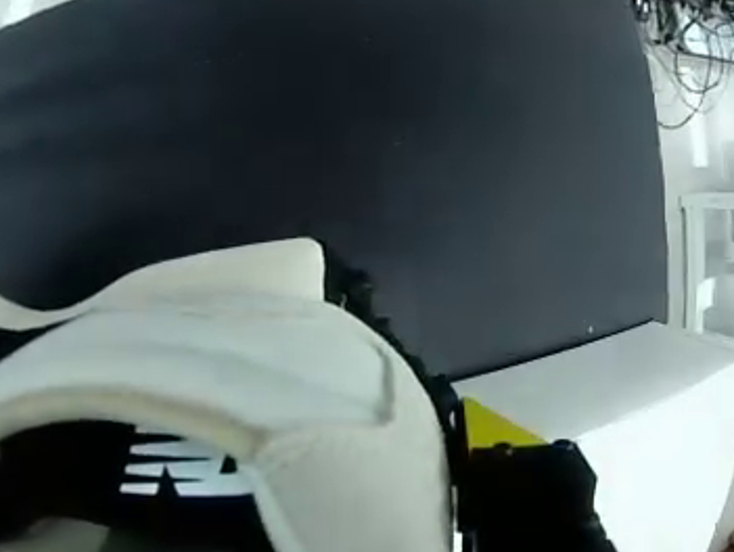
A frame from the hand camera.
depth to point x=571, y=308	0.395 m
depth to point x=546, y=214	0.377 m
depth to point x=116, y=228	0.331 m
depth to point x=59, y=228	0.324 m
